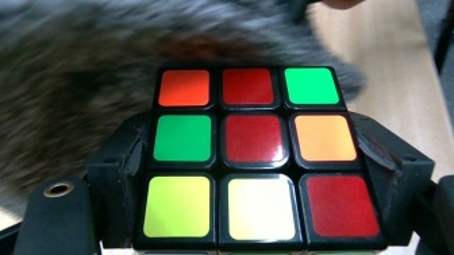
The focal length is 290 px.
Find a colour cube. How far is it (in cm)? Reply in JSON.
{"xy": [257, 213], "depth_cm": 7.3}
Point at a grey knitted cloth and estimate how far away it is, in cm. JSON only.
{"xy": [58, 43], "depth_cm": 8.3}
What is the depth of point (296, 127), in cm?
8.7
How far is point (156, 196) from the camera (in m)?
0.076
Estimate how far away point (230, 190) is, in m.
0.077
